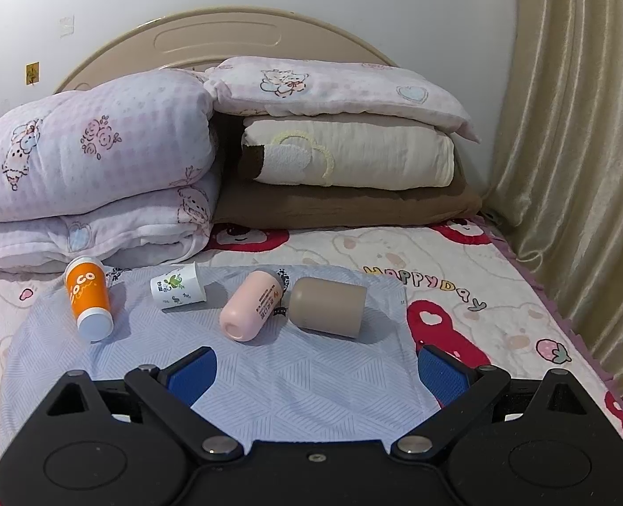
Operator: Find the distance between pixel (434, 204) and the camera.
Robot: about 74.9 cm
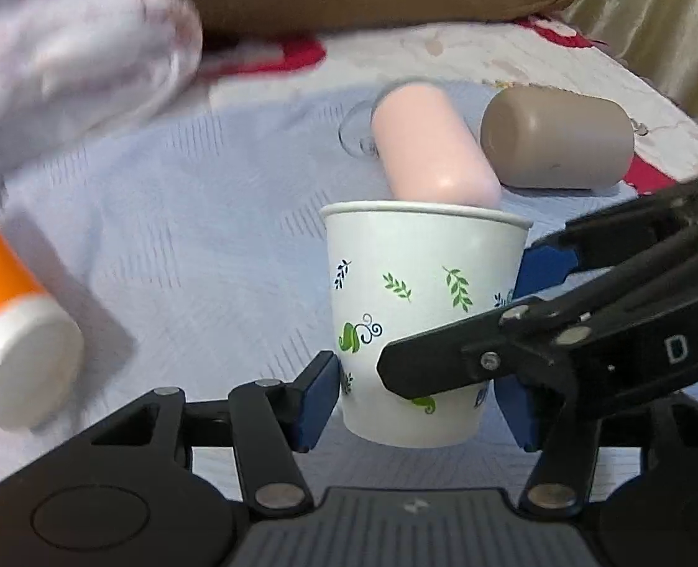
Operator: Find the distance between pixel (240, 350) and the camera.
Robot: about 21.5 cm
